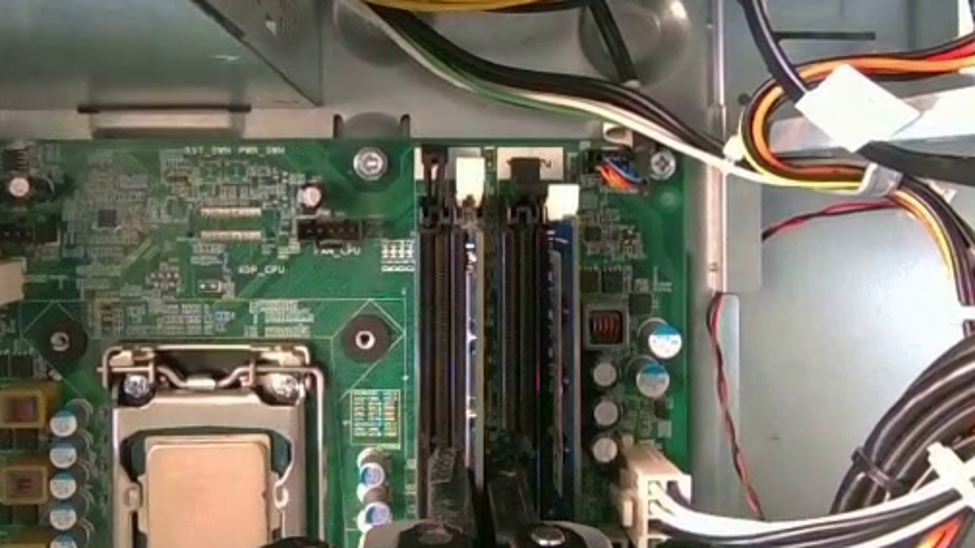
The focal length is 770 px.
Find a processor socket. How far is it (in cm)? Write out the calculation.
Pixel: (209, 492)
Opposite edges: (113, 478), (324, 468)
Apparent span = sqrt((324 - 113)^2 + (478 - 468)^2) = 211 px
Real span ≈ 5.0 cm
Distance from the camera = focal length * real span / apparent span = 770 * 5.0 / 211 = 18.2 cm
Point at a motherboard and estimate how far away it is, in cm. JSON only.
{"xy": [202, 233], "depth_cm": 18.9}
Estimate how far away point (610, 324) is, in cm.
18.5
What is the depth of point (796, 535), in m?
0.15
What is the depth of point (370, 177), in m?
0.19
